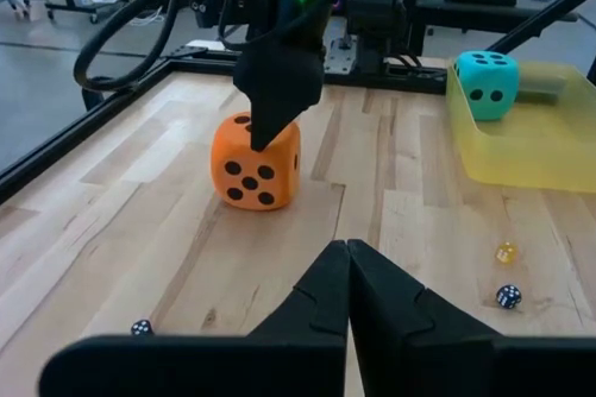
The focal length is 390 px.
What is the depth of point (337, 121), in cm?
56.8
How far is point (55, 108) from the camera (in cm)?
255.2
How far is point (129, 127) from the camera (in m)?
0.546
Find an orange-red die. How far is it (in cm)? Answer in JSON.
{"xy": [255, 176], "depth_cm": 37.8}
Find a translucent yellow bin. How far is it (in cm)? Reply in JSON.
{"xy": [566, 145], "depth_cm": 40.4}
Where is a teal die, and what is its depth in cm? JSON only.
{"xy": [488, 69], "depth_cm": 52.4}
